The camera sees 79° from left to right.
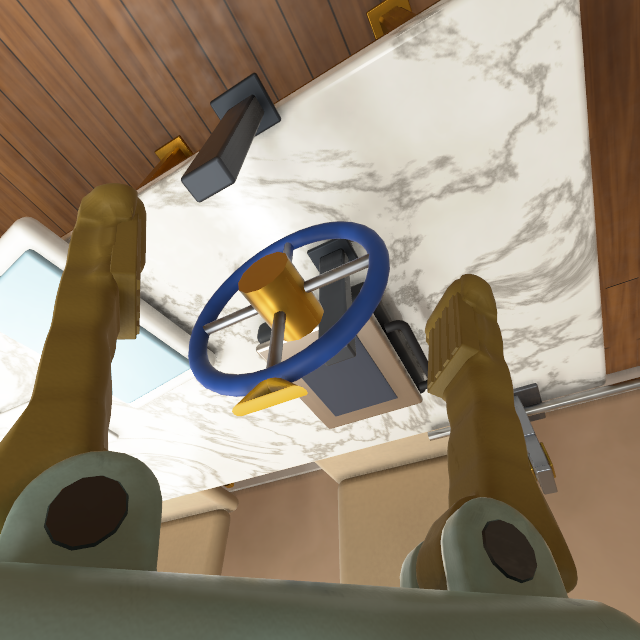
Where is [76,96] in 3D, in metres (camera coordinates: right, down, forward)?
(-0.674, -0.619, 1.075)

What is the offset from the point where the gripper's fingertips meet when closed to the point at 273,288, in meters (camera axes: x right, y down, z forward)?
(-0.030, -0.006, 0.161)

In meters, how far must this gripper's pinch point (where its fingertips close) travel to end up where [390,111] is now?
0.366

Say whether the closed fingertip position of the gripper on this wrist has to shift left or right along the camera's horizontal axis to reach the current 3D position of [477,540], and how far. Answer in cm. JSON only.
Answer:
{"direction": "right", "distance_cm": 3.2}

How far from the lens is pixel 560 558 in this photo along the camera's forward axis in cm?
6.8

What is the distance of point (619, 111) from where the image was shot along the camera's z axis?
3.571ft

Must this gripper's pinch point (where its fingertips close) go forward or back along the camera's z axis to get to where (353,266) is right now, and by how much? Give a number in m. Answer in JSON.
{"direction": "forward", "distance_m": 0.168}

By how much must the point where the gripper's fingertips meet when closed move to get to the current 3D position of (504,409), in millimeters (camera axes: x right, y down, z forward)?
(51, 40, -39)

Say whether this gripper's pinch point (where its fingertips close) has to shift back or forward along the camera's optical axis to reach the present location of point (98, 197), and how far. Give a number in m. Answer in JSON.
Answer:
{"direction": "back", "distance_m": 0.030}

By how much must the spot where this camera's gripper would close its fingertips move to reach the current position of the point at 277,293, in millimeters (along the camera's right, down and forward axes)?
(-27, -2, 164)

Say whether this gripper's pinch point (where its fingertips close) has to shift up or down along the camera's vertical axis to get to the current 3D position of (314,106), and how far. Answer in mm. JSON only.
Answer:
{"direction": "up", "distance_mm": 213}

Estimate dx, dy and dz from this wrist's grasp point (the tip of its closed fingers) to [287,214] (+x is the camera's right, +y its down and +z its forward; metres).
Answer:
(-0.036, -0.119, 0.371)

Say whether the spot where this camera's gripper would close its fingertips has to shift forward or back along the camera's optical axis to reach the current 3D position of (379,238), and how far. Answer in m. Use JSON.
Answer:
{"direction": "forward", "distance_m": 0.173}

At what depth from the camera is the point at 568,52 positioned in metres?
0.386

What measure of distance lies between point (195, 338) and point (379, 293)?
0.557 feet

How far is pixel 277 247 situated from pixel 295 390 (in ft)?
0.627

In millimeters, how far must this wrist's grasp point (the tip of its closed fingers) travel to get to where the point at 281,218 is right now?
395

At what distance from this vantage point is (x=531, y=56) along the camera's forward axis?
38.9cm

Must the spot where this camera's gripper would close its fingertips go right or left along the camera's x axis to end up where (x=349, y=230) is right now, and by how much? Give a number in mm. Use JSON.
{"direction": "right", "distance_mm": 32}

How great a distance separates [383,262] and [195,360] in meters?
0.167
